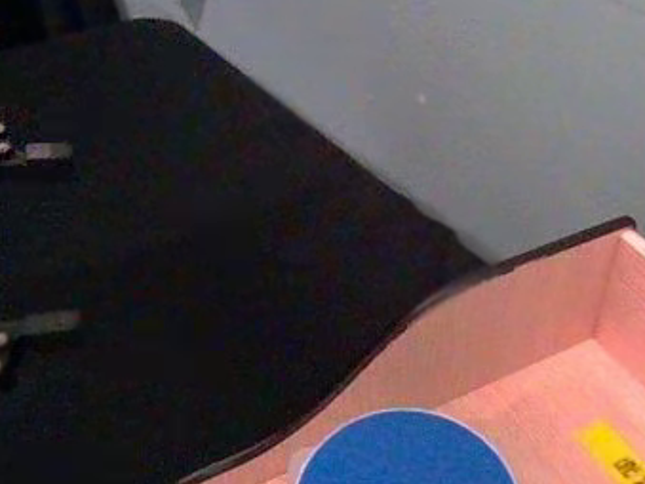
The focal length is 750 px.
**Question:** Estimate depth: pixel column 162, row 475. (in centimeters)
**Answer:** 35.4

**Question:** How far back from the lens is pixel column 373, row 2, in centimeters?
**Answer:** 46.9

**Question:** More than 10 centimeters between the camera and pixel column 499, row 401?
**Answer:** yes

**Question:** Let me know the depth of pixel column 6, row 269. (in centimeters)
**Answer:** 48.1

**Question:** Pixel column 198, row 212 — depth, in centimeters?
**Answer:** 51.8

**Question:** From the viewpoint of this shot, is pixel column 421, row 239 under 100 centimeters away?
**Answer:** yes

